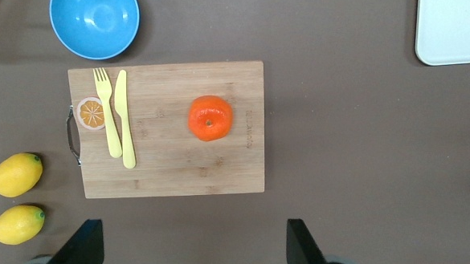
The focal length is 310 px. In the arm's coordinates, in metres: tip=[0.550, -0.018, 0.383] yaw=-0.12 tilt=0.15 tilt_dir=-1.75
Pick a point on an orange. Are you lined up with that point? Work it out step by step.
Orange: at (210, 115)
Going straight down, the gripper lands at: (210, 96)
Error right in the image ≈ 0.000 m
Error up in the image ≈ -0.021 m
Image right, in the arm's axes = (cos(yaw), sin(yaw)) = (cos(-0.12), sin(-0.12)) = (0.993, -0.120)
Image up, in the arm's axes = (-sin(yaw), cos(yaw)) = (0.120, 0.993)
Move = error right × image right + error up × image up = 0.000 × (0.993, -0.120) + (-0.021) × (0.120, 0.993) = (-0.003, -0.021) m
Goal = tip + move = (0.550, -0.018) + (-0.003, -0.021) = (0.547, -0.039) m
Distance to move = √((-0.003)² + (-0.021)²) = 0.021 m
Lined up (within 0.02 m)? 0.021 ≥ 0.02, so no
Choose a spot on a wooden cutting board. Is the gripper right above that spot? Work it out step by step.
Wooden cutting board: at (177, 164)
Going straight down, the gripper lands at: (210, 96)
Error right in the image ≈ -0.062 m
Error up in the image ≈ -0.126 m
Image right, in the arm's axes = (cos(yaw), sin(yaw)) = (cos(-0.12), sin(-0.12)) = (0.993, -0.120)
Image up, in the arm's axes = (-sin(yaw), cos(yaw)) = (0.120, 0.993)
Move = error right × image right + error up × image up = -0.062 × (0.993, -0.120) + (-0.126) × (0.120, 0.993) = (-0.077, -0.118) m
Goal = tip + move = (0.550, -0.018) + (-0.077, -0.118) = (0.473, -0.136) m
Distance to move = √((-0.077)² + (-0.118)²) = 0.141 m
Lined up (within 0.02 m)? 0.141 ≥ 0.02, so no
